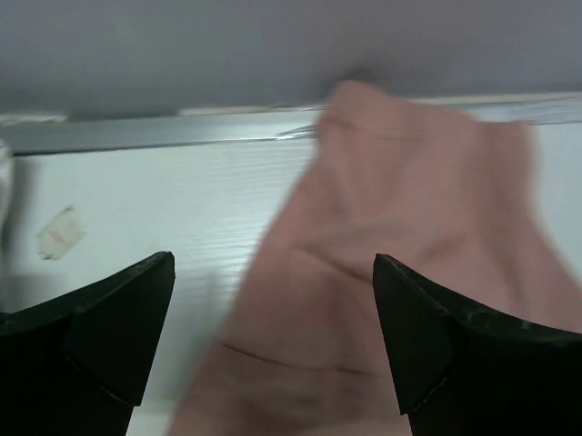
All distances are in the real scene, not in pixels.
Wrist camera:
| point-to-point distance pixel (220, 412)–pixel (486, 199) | 7.4 inches |
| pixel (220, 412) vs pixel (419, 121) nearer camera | pixel (220, 412) |
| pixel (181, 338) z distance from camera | 7.6 inches |
